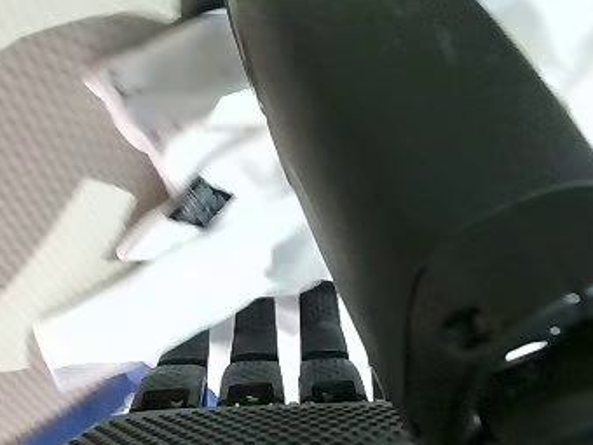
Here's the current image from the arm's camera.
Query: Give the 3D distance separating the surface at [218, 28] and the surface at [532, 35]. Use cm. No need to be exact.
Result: 7 centimetres
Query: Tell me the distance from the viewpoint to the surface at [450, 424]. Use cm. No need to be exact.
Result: 5 centimetres
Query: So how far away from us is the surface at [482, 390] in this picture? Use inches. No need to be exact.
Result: 2 inches
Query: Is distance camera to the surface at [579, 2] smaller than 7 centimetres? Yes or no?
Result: no
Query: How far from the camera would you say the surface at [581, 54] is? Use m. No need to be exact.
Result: 0.12 metres
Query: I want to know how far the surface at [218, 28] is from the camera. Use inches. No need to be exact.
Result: 5 inches
